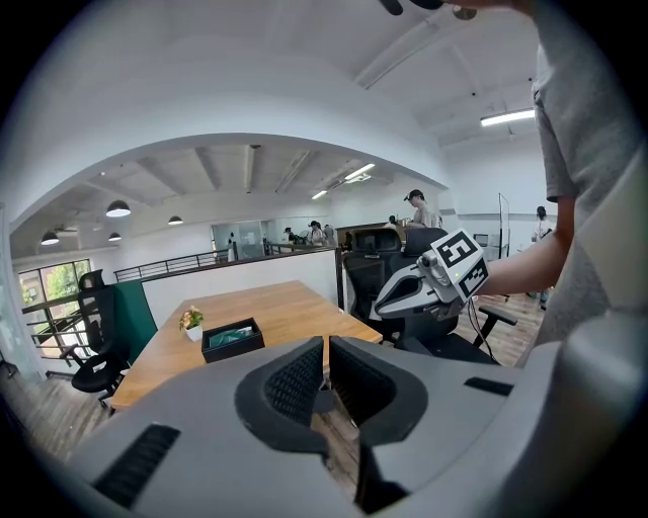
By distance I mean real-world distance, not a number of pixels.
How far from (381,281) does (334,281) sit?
2.230 ft

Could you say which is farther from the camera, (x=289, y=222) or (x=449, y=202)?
(x=289, y=222)

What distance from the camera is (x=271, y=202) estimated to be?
572.0 centimetres

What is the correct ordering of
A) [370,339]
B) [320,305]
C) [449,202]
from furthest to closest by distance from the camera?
[449,202] > [320,305] > [370,339]

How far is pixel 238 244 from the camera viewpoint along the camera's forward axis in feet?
18.093

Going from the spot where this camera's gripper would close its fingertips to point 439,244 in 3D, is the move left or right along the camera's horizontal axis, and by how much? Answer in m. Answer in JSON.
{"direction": "right", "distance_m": 0.184}

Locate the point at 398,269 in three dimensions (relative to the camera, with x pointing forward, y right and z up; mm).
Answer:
(799, 415, -54)

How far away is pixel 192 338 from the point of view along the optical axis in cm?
50.5

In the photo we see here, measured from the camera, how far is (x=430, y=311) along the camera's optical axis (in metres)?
0.211

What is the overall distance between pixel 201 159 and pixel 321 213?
4.414 meters

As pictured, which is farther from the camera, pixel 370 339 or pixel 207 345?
pixel 370 339

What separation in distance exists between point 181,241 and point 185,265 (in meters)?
0.961

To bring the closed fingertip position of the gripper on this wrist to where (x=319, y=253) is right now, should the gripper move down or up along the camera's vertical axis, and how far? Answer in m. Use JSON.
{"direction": "up", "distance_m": 0.118}

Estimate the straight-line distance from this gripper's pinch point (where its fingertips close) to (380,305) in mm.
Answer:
169

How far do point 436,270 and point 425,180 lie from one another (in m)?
3.472

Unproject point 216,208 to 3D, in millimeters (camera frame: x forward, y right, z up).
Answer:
(4926, -4077, 1939)

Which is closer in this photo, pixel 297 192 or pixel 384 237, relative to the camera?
pixel 384 237

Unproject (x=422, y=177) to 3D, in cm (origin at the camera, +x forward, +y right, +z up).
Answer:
(242.8, 190.3, 159.2)

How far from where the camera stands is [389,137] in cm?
188.3

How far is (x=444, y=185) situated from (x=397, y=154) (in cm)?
180.4

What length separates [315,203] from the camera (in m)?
5.893

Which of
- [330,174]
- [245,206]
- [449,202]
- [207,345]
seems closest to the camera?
[207,345]

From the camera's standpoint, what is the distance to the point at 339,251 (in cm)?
160.6

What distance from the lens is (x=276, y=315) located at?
77.3 centimetres

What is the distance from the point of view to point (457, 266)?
0.572ft

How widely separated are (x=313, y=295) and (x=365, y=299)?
0.445m

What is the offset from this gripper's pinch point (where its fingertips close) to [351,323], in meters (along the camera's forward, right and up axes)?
(0.542, 0.118, -0.233)
